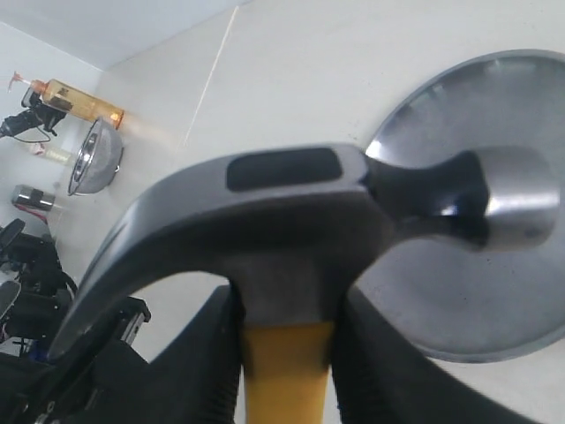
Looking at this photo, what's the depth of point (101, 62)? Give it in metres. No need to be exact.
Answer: About 1.72 metres from the camera.
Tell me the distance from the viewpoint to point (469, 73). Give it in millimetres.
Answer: Depth: 332 millimetres.
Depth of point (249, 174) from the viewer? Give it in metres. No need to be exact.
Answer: Around 0.08 metres.
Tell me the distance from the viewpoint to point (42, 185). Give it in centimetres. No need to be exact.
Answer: About 195 centimetres.
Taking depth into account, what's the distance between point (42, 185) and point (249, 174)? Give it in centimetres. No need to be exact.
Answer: That's roughly 215 centimetres.
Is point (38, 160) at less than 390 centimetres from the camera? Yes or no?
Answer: Yes
